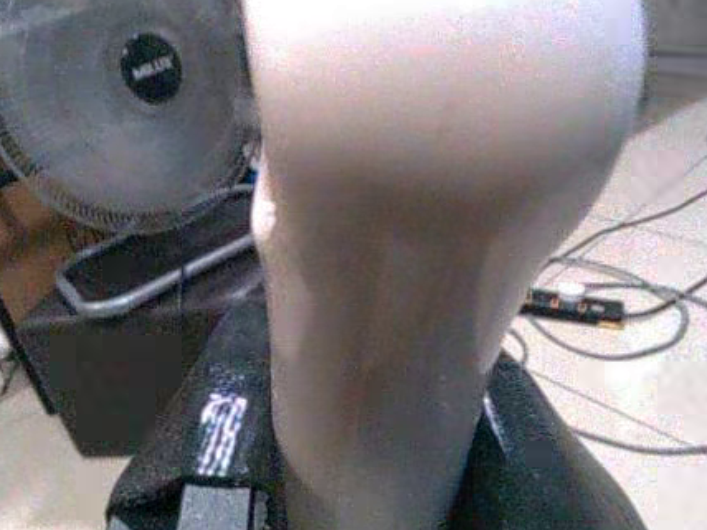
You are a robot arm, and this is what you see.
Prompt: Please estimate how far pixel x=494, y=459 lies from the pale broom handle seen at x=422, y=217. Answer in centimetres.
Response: About 2.4 centimeters.

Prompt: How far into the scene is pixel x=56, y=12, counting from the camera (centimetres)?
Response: About 80.8 centimeters.

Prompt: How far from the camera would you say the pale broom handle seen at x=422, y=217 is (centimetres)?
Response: About 5.6 centimeters.

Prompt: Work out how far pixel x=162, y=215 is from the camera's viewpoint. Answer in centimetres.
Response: About 94.2 centimeters.

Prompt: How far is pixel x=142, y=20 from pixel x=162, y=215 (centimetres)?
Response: About 26.1 centimeters.

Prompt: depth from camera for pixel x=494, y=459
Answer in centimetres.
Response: About 6.4 centimeters.

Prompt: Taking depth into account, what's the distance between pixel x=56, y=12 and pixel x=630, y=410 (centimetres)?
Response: About 97.4 centimeters.

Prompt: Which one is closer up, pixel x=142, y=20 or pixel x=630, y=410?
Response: Pixel x=142, y=20.

